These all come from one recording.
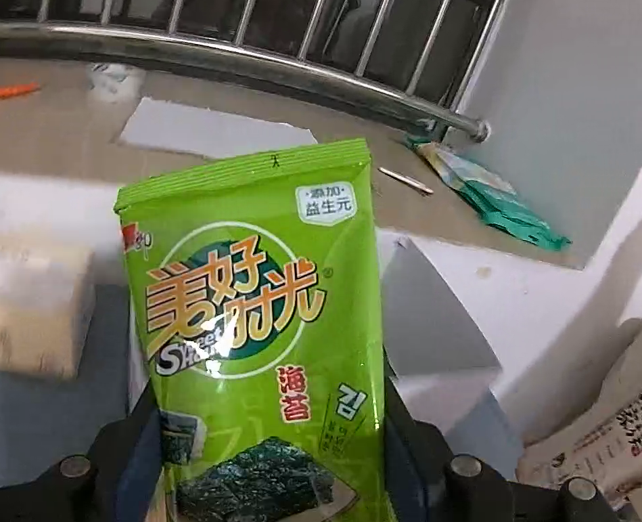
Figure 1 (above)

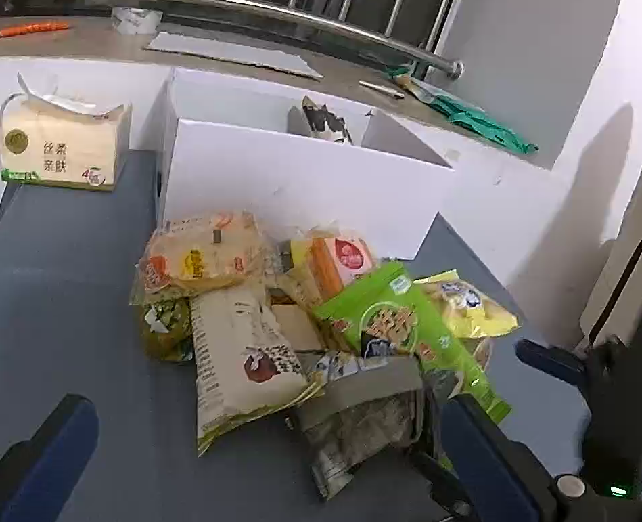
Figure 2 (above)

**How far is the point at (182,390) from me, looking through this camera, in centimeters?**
23.9cm

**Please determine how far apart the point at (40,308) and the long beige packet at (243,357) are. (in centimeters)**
15.8cm

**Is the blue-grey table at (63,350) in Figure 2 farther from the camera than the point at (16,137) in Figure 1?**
no

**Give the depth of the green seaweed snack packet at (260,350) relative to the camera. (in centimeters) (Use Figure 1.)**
10.1cm

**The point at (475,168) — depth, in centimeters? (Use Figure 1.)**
80.8cm

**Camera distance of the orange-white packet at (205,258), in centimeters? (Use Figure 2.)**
25.2cm

